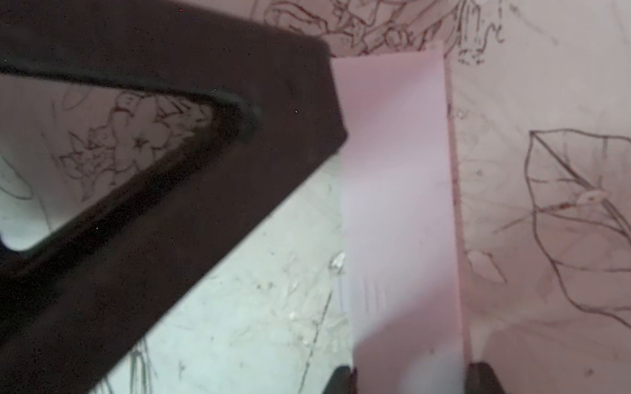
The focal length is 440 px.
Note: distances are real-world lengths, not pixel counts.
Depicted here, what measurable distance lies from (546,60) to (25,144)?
139mm

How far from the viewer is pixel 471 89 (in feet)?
0.292

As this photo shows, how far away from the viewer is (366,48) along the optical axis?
0.097 metres

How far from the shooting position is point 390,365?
0.101 meters

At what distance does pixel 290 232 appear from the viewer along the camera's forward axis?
11.2 cm

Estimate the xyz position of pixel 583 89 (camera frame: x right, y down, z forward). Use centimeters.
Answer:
(5.4, -2.0, 8.0)

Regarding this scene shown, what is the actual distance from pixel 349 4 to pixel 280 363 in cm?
8.2

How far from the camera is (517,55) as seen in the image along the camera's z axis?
0.084 m

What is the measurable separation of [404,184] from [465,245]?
0.060 ft

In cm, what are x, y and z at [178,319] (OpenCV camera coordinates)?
(-3.3, 2.8, 12.9)

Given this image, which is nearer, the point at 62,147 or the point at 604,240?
the point at 604,240

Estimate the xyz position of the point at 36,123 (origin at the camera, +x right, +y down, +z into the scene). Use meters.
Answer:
(-0.074, -0.020, 0.140)

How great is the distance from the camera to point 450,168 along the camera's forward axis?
93mm

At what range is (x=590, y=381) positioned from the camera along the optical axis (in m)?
0.088

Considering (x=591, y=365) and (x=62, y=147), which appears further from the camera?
(x=62, y=147)

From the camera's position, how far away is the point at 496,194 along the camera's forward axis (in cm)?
9.0

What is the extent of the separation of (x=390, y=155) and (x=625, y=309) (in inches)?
2.24

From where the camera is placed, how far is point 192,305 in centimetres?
12.6

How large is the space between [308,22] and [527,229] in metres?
0.066

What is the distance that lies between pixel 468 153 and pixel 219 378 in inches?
3.24
